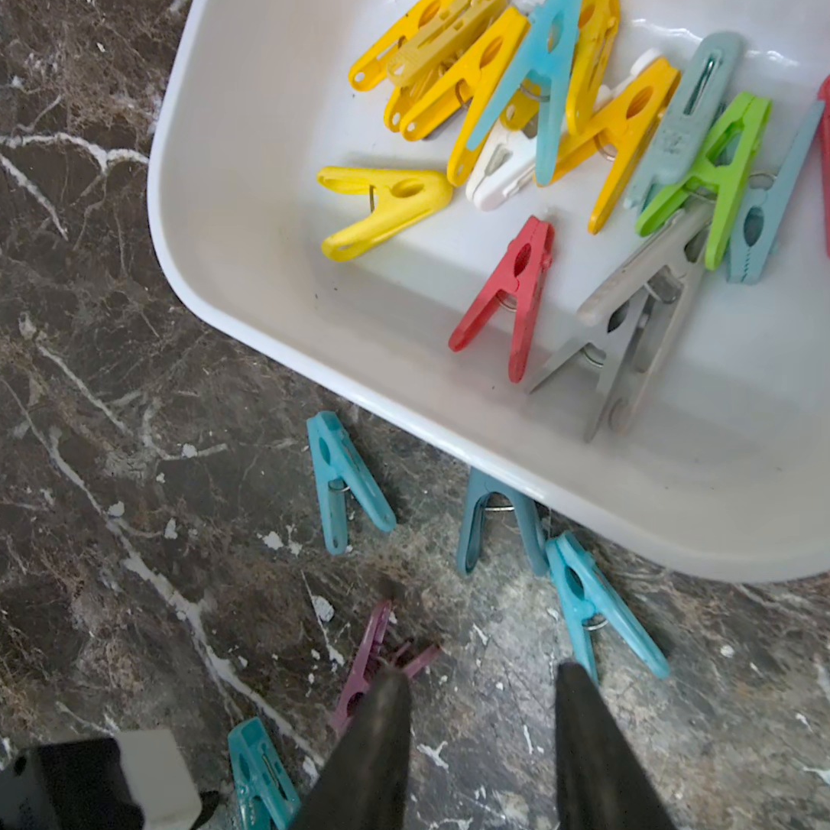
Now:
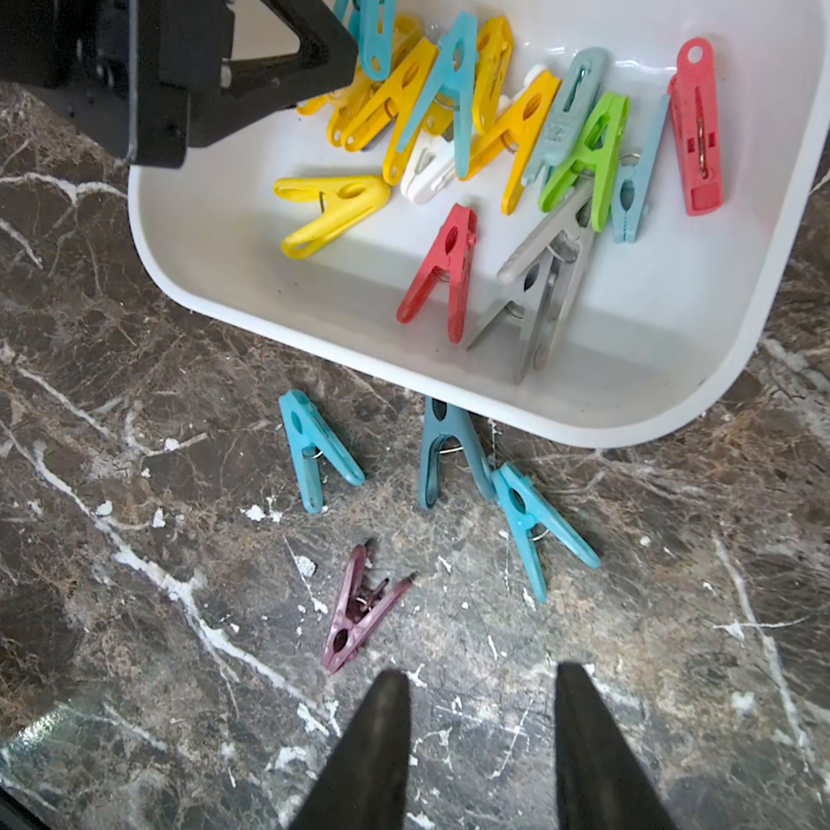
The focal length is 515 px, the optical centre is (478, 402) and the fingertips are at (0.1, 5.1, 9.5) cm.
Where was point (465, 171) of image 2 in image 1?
[547, 176]
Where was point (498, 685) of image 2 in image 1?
[530, 784]
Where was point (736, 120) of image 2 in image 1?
out of view
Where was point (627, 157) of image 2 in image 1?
[758, 176]
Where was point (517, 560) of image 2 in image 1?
[566, 646]
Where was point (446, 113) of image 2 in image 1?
[531, 103]
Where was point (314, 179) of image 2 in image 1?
[365, 169]
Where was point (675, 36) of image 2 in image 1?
out of view
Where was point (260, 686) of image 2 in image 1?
[266, 729]
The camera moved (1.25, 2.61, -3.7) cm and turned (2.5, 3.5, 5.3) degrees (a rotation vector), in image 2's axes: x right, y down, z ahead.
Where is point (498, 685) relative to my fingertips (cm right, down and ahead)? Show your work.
Match in image 1: (530, 784)
Lens distortion: small
Without the rotation = (530, 784) rotated by (-2.5, -3.5, -5.3) degrees = (537, 812)
Disparity in y = 812 − 685 = 127 px
Pixels from centre = 812 − 402 = 410 px
Depth = (focal length × move down − pixels from centre × move ahead) ÷ disparity = (515 × 2.61 − 410 × (-3.7)) ÷ 127 = (1344.15 − (-1517)) ÷ 127 = 2861.15 ÷ 127 = 22.5 cm
Right of the camera ≈ 0.9 cm
Down from the camera ≈ 11.6 cm
From the fingertips = (right, down, depth) − fingertips = (0.9, 11.6, 22.5) − (0.1, 5.1, 9.5) = (0.8, 6.5, 13.0) cm
Is that point where the fingertips would close? no
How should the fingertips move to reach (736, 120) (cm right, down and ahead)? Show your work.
Match in image 1: out of view, so can't triangulate
Depth ≈ 20.5 cm
Right of the camera ≈ 10.3 cm
Down from the camera ≈ -10.5 cm
From the fingertips = (right, down, depth) − fingertips = (10.3, -10.5, 20.5) − (0.1, 5.1, 9.5) = (10.2, -15.6, 11.0) cm
Is that point where the fingertips would close? no
